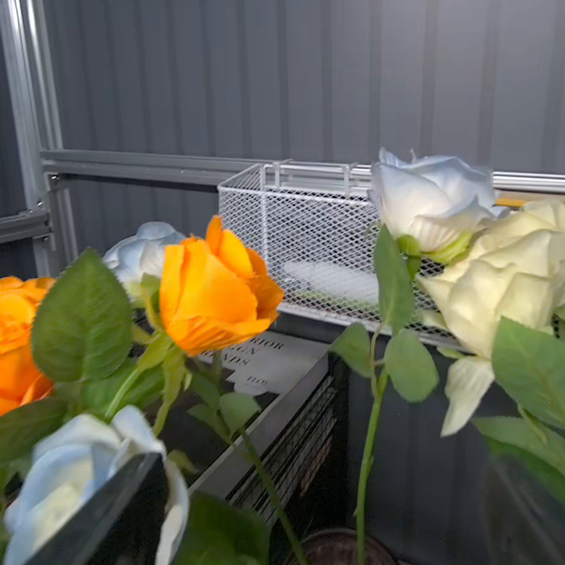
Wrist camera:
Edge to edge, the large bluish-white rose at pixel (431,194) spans 65 mm.
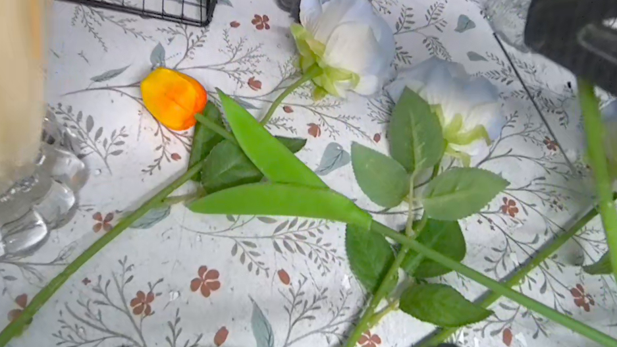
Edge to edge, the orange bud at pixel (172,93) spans 43 mm.
